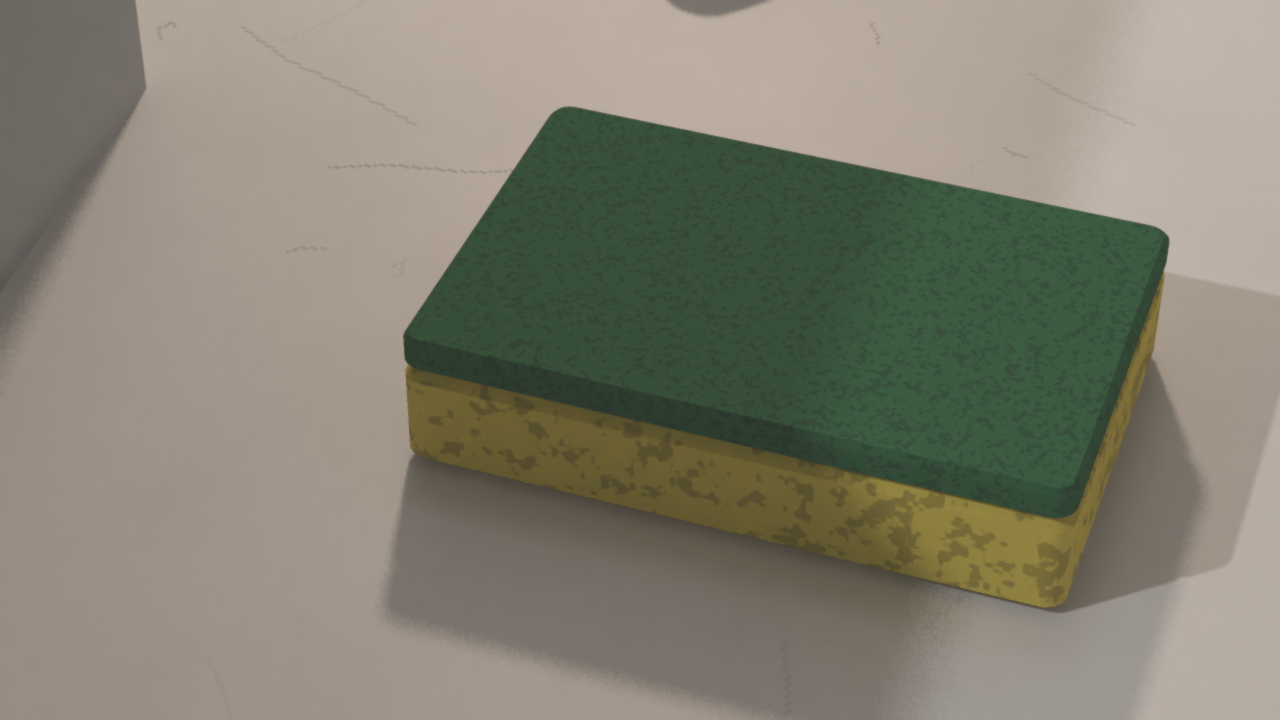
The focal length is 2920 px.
* **the sponge @ <793, 351> z distance from camera:** 44.9 cm
* **camera depth of pixel <77, 12>:** 51.2 cm
* **closer to viewer pixel <666, 462> vs pixel <1255, 188>:** Pixel <666, 462>
